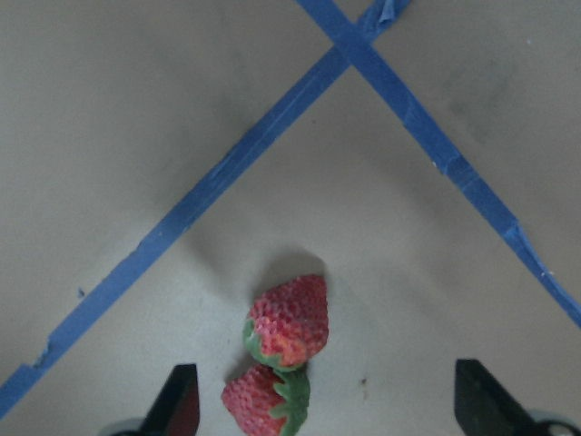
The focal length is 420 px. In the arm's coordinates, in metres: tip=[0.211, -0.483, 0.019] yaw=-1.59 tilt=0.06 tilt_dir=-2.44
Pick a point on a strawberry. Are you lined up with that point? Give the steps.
Strawberry: pixel (267, 400)
Going straight down, the gripper lands at: (317, 340)
Offset right in the picture: about -0.022 m
Offset up in the picture: about -0.012 m
Picture right, in the arm's axes = (cos(yaw), sin(yaw)) = (cos(-1.59), sin(-1.59)) = (-0.019, -1.000)
Picture up, in the arm's axes = (-sin(yaw), cos(yaw)) = (1.000, -0.019)
Move = offset right * picture right + offset up * picture up = -0.022 * (-0.019, -1.000) + (-0.012) * (1.000, -0.019) = (-0.012, 0.022) m
Goal = tip + move = (0.211, -0.483) + (-0.012, 0.022) = (0.199, -0.461) m
Distance to move = sqrt((-0.012)^2 + 0.022^2) = 0.025 m
Lined up (within 0.02 m)? 0.025 >= 0.02, so no
